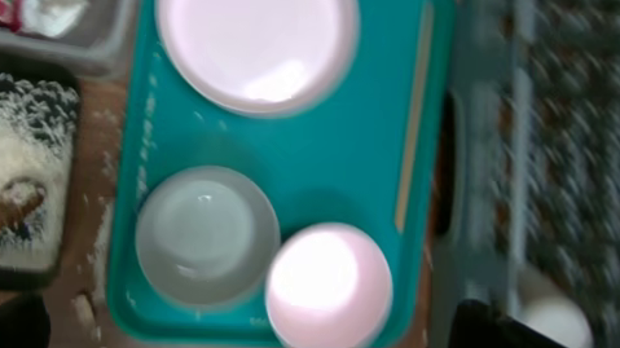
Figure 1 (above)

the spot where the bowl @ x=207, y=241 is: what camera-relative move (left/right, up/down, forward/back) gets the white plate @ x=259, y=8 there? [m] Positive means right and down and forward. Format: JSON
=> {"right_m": -0.049, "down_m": 0.220, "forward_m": 0.003}
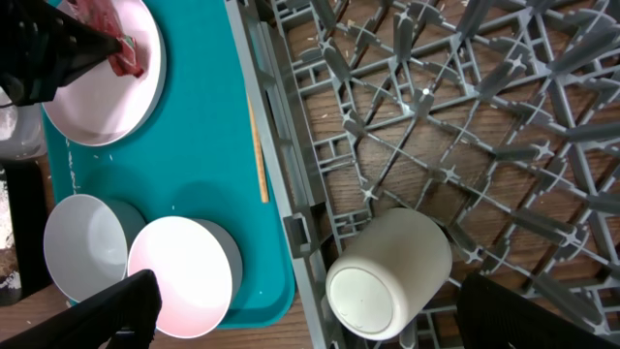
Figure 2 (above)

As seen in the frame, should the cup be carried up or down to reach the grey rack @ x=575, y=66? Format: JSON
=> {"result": "up"}
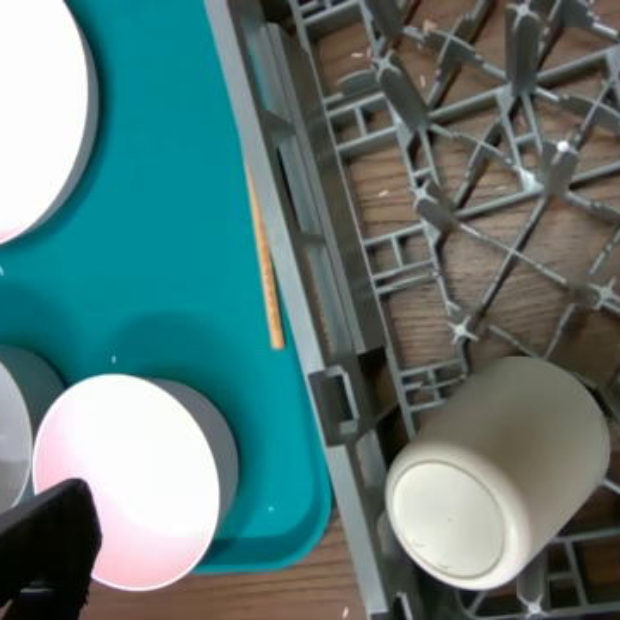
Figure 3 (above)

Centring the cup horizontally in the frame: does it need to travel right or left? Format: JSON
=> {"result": "left"}
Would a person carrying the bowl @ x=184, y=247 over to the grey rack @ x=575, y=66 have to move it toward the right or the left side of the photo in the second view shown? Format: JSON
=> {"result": "right"}
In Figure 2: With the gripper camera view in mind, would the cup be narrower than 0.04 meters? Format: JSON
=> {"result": false}
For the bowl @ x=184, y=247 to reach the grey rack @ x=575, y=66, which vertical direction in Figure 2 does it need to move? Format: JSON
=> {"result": "up"}
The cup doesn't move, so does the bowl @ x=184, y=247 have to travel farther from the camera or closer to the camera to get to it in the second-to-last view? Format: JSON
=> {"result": "closer"}
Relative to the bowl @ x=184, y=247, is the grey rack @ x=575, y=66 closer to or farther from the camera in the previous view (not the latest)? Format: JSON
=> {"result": "closer"}
